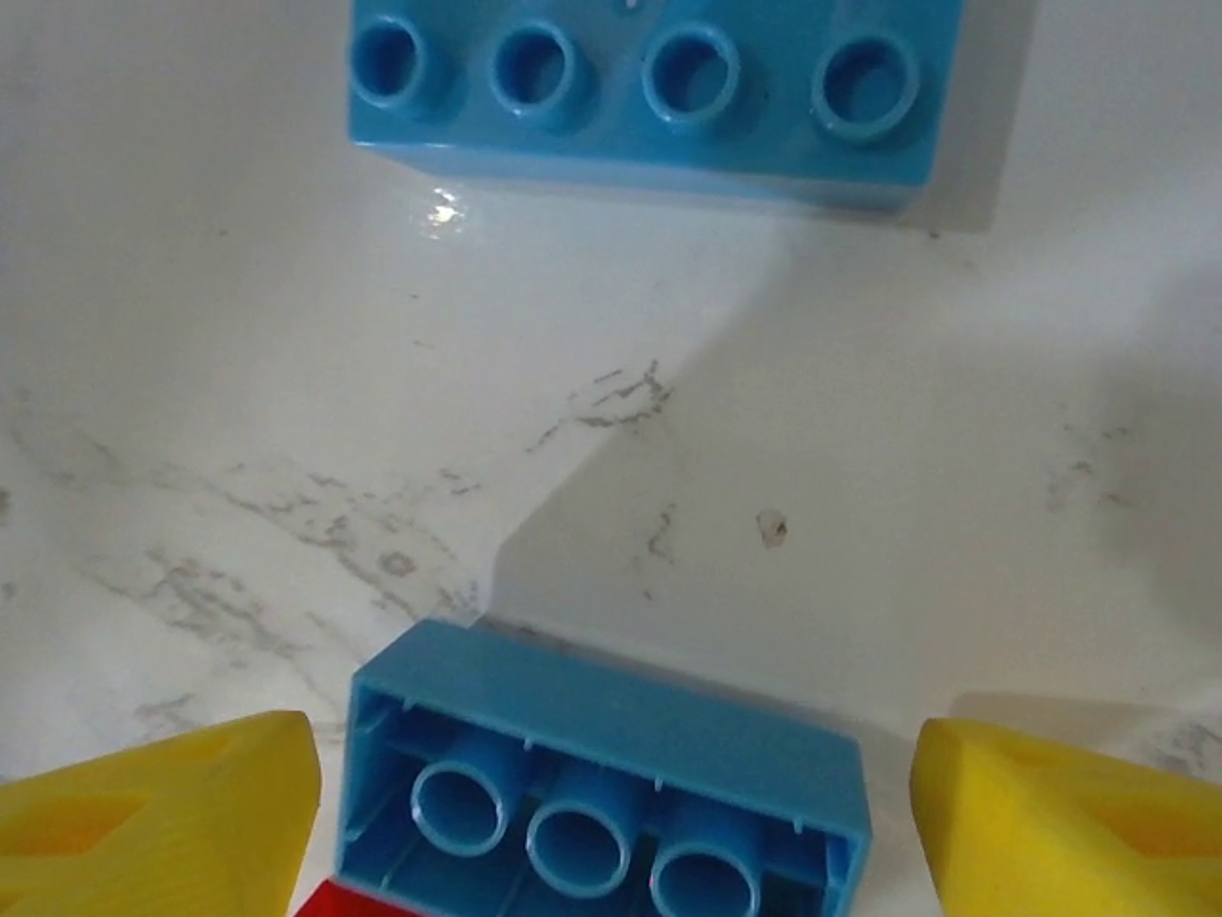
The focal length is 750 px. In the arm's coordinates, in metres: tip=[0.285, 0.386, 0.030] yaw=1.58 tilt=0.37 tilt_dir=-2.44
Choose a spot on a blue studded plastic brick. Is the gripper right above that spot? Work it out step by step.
Blue studded plastic brick: at (527, 782)
Where the gripper would land: (615, 754)
Gap right in the picture ≈ -0.011 m
Gap up in the picture ≈ -0.005 m
Picture right, in the arm's axes = (cos(yaw), sin(yaw)) = (cos(1.58), sin(1.58)) = (-0.009, 1.000)
Picture up, in the arm's axes = (-sin(yaw), cos(yaw)) = (-1.000, -0.009)
Move = gap right × picture right + gap up × picture up = -0.011 × (-0.009, 1.000) + (-0.005) × (-1.000, -0.009) = (0.005, -0.011) m
New position = tip + move = (0.285, 0.386) + (0.005, -0.011) = (0.290, 0.375) m
Length of the move = √(0.005² + (-0.011)²) = 0.012 m
Lined up (within 0.02 m)? 0.012 < 0.02, so yes
